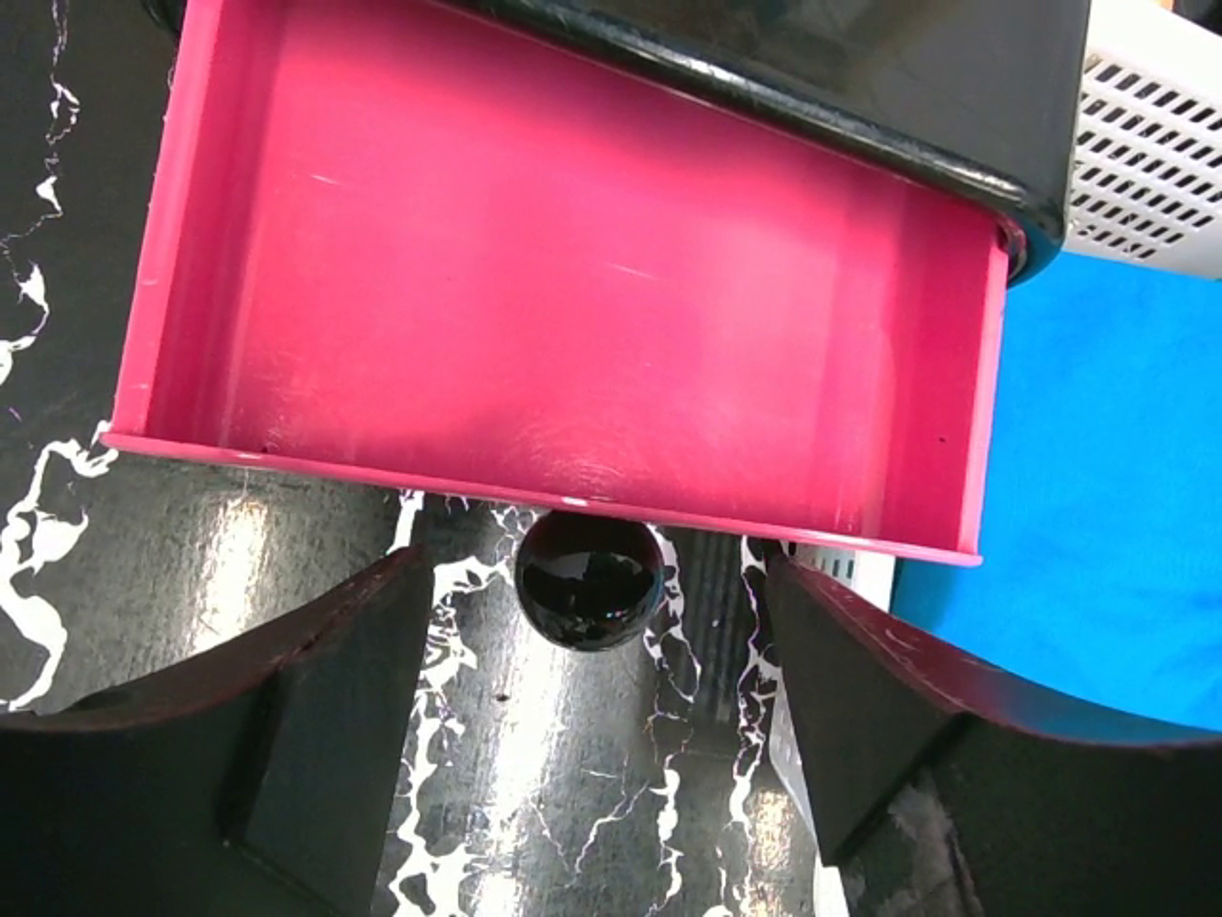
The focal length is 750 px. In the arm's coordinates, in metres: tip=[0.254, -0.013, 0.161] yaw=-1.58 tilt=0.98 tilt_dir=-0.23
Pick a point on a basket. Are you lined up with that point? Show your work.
Basket: pixel (1148, 161)
Spot straight below the gripper: (490, 544)
Offset right in the image: about 0.276 m
Offset up in the image: about 0.171 m
Image right, in the arm's axes = (cos(yaw), sin(yaw)) = (cos(-1.58), sin(-1.58)) = (-0.009, -1.000)
Image up, in the arm's axes = (-sin(yaw), cos(yaw)) = (1.000, -0.009)
Move = offset right * image right + offset up * image up = 0.276 * (-0.009, -1.000) + 0.171 * (1.000, -0.009) = (0.169, -0.278) m
Goal = tip + move = (0.254, -0.013) + (0.169, -0.278) = (0.423, -0.291) m
Length of the move = sqrt(0.169^2 + (-0.278)^2) = 0.325 m
Lined up (within 0.02 m)? 0.325 >= 0.02, so no
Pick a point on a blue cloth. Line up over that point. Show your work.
Blue cloth: pixel (1093, 600)
Spot straight below the gripper: (490, 544)
Offset right in the image: about 0.197 m
Offset up in the image: about -0.018 m
Image right, in the arm's axes = (cos(yaw), sin(yaw)) = (cos(-1.58), sin(-1.58)) = (-0.009, -1.000)
Image up, in the arm's axes = (-sin(yaw), cos(yaw)) = (1.000, -0.009)
Move = offset right * image right + offset up * image up = 0.197 * (-0.009, -1.000) + (-0.018) * (1.000, -0.009) = (-0.020, -0.197) m
Goal = tip + move = (0.254, -0.013) + (-0.020, -0.197) = (0.234, -0.210) m
Length of the move = sqrt((-0.020)^2 + (-0.197)^2) = 0.198 m
Lined up before the move (within 0.02 m)? 0.198 >= 0.02, so no
